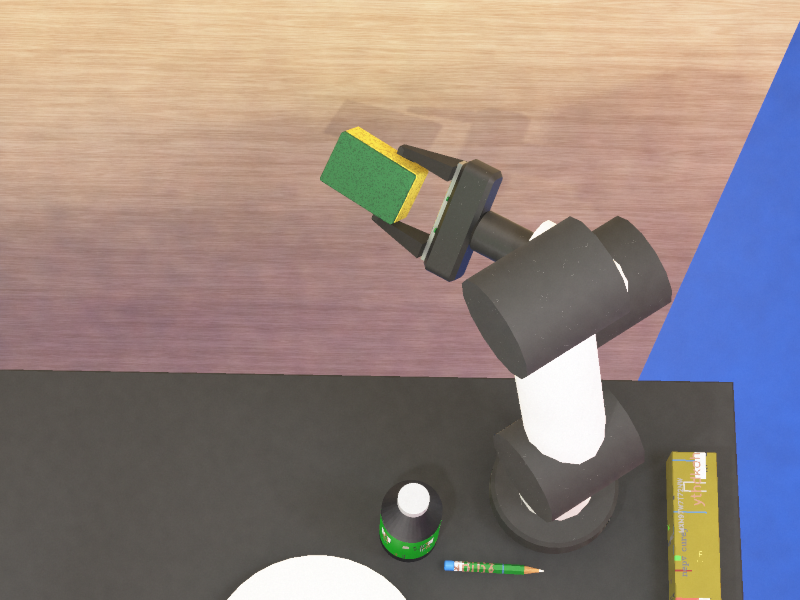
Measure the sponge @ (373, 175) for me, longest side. 0.09 meters.
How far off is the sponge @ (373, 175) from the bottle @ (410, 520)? 0.33 meters.
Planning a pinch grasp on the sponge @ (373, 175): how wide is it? 0.06 meters.
